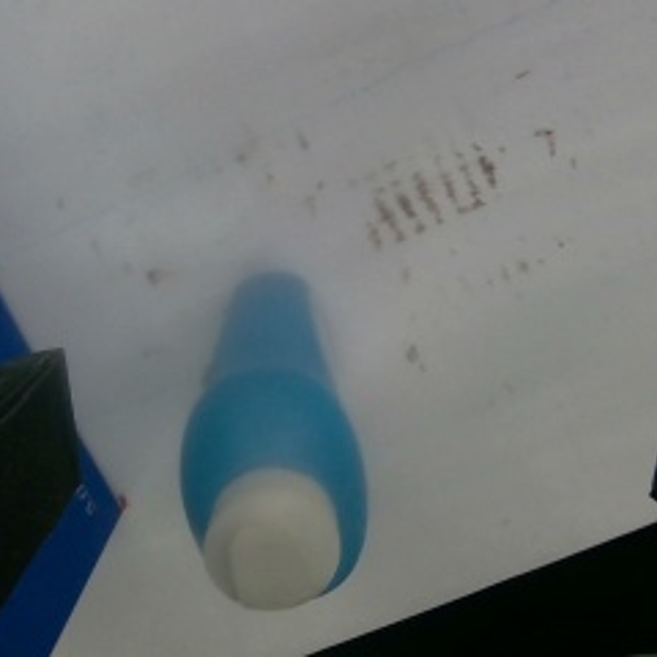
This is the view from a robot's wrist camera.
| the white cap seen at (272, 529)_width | 3.1 cm |
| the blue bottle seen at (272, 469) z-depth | 14.9 cm |
